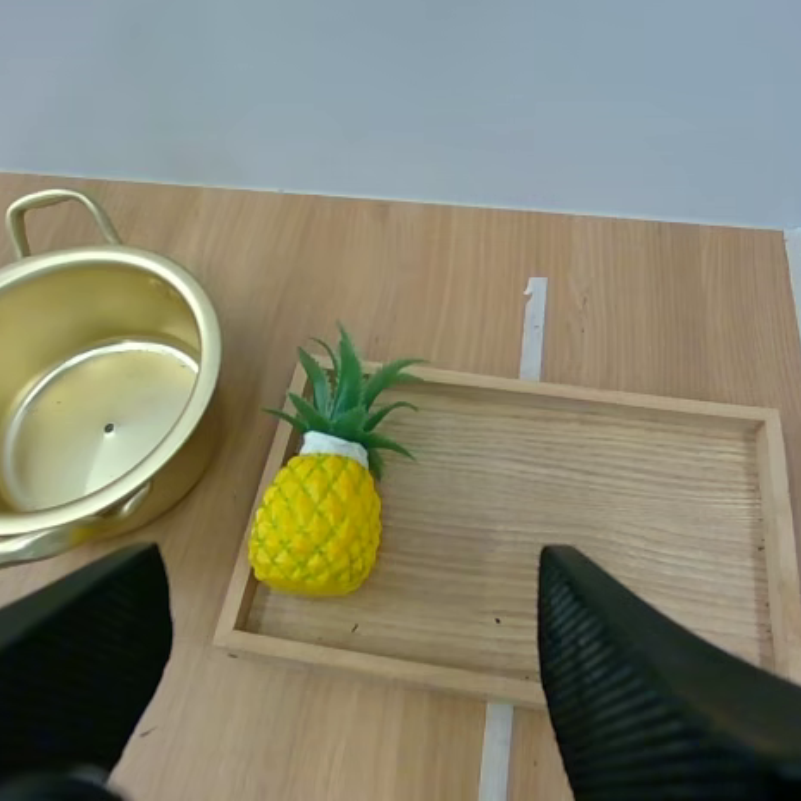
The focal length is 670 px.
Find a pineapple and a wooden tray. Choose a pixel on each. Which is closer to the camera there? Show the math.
Pineapple: pixel (316, 512), depth ≈ 28.6 cm
Wooden tray: pixel (614, 509), depth ≈ 34.0 cm
Compare the depths: 28.6 < 34.0
Closer to the camera: pineapple
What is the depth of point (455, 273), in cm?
43.3
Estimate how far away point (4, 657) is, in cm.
7.4
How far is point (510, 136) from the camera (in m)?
0.408
